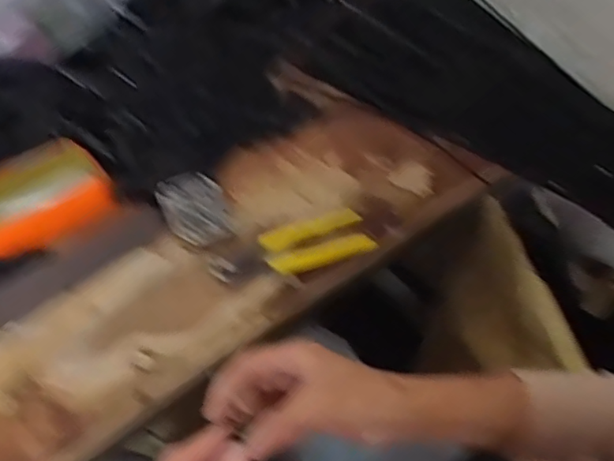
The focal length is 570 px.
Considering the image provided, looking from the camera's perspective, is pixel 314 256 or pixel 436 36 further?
pixel 436 36

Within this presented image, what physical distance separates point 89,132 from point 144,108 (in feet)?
0.231

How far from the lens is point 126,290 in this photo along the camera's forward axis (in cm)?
57.4

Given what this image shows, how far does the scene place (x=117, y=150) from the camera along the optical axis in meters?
0.656

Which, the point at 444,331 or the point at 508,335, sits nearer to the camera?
the point at 508,335

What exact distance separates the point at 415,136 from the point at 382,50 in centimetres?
12.0

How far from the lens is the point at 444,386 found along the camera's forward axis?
16.09 inches

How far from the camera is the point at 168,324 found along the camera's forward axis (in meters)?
0.557

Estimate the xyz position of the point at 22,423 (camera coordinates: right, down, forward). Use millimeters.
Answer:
(-245, 166, 492)

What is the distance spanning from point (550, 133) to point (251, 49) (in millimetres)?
406

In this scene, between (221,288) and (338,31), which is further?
(338,31)

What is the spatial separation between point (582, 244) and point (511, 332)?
18.8cm

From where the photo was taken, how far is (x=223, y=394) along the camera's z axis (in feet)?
1.221

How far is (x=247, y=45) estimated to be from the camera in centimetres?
78.1

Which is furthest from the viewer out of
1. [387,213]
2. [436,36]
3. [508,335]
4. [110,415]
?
[436,36]

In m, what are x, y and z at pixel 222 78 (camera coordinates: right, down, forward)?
(-0.108, -0.195, 0.733)

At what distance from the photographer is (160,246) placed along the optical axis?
60.2 centimetres

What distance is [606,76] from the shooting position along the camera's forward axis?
67.5 cm

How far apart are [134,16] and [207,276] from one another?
0.374 meters

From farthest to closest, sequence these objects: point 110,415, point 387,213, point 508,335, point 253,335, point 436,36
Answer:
1. point 436,36
2. point 508,335
3. point 387,213
4. point 253,335
5. point 110,415

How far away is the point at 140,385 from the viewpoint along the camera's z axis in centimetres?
51.6

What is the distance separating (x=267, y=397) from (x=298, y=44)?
528 millimetres

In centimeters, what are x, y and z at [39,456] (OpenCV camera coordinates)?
(-22.3, 18.9, 47.8)
